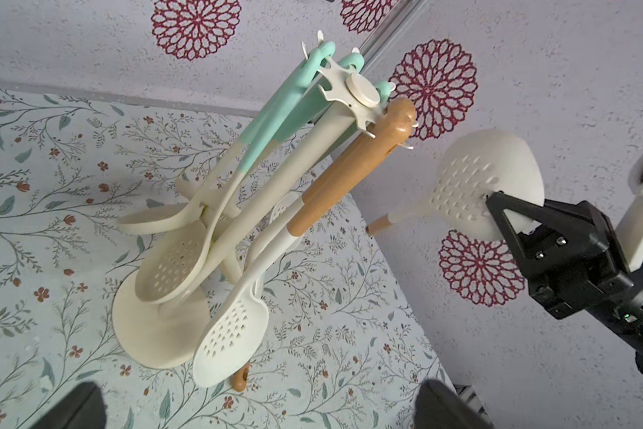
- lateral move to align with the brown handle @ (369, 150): right by 6.7 cm
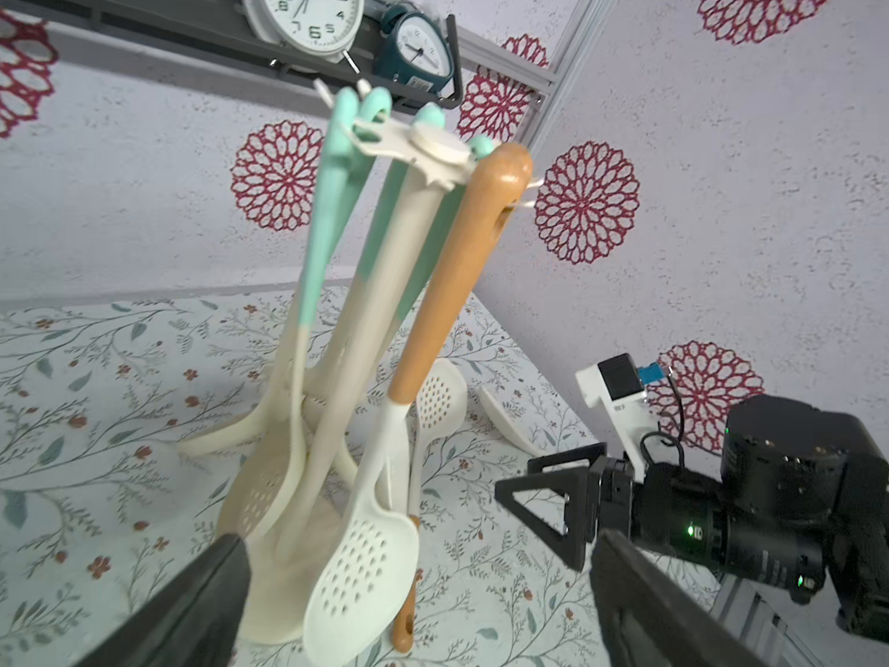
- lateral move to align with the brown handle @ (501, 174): right by 2.6 cm
